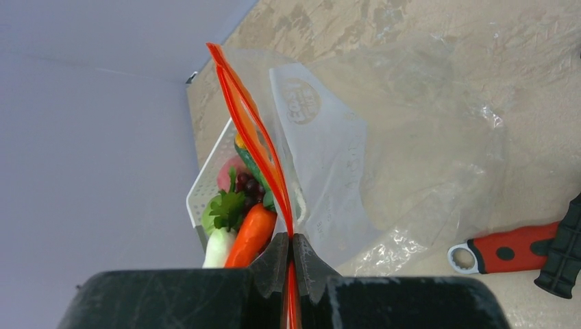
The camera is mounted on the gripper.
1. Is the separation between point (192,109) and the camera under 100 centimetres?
yes
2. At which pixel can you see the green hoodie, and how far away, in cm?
green hoodie not found
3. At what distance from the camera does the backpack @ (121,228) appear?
backpack not visible
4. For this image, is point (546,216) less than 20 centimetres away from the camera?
no
